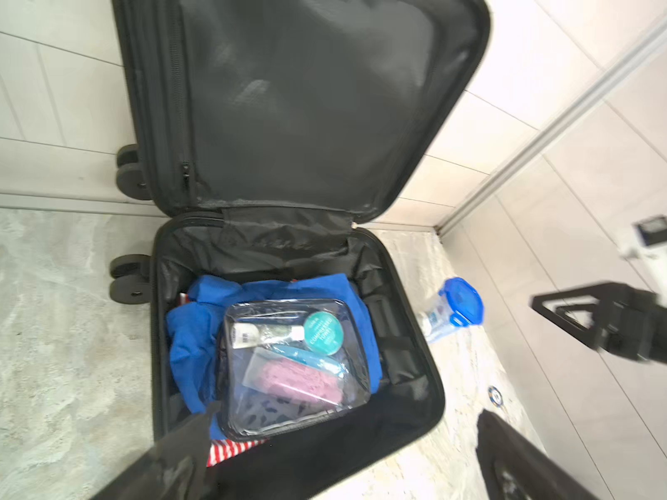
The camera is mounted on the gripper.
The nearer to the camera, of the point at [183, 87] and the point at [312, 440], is the point at [183, 87].
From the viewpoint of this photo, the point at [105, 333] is 14 in away.
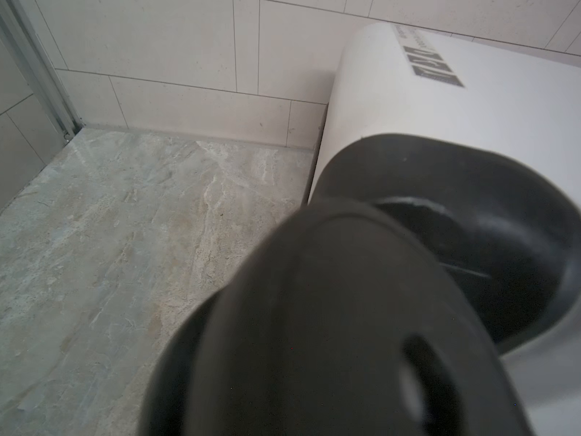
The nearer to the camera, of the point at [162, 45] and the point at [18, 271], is the point at [18, 271].
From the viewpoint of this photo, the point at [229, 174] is 16 in away.
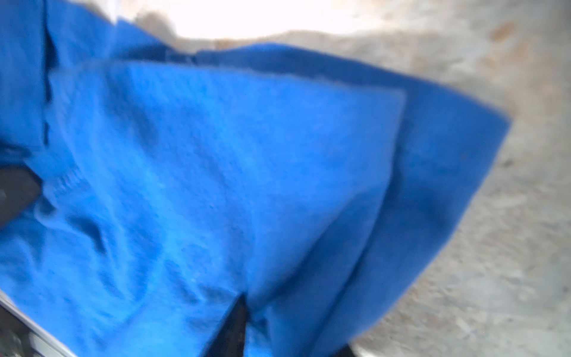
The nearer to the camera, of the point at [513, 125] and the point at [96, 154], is the point at [513, 125].
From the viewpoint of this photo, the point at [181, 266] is 4 in away.
